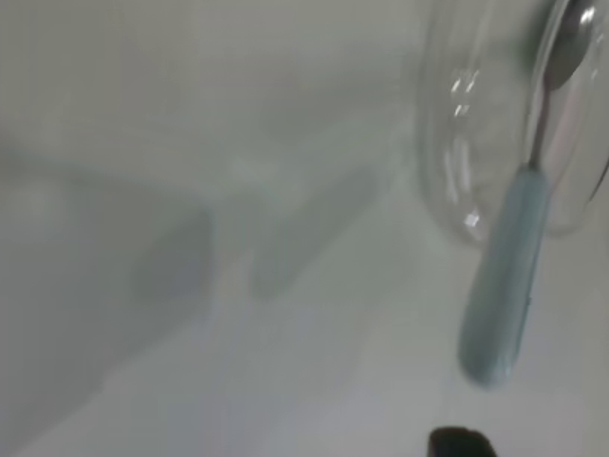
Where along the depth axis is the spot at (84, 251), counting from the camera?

Around 15.4 centimetres.

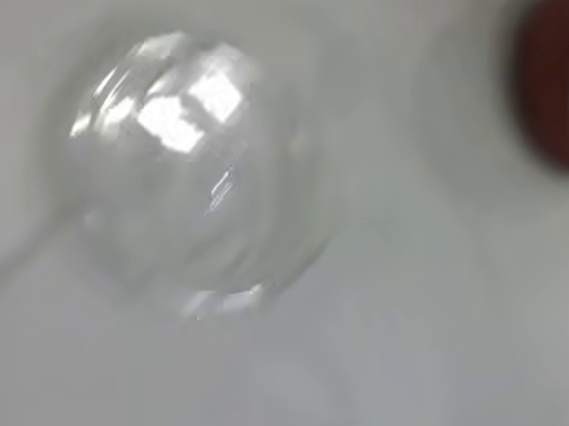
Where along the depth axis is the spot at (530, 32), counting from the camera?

Around 40.4 centimetres.

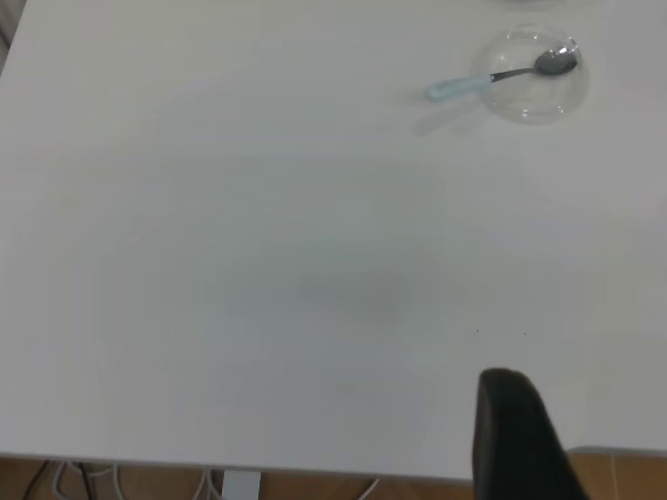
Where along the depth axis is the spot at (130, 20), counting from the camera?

Around 60.6 centimetres.

